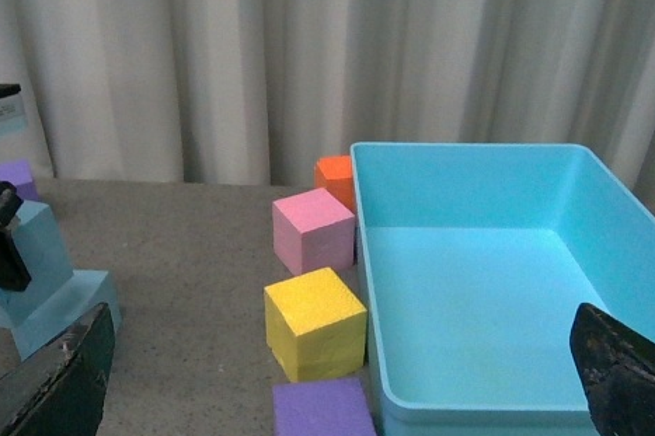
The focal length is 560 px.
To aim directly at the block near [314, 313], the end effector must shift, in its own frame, down.
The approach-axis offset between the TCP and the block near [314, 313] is 24 cm.
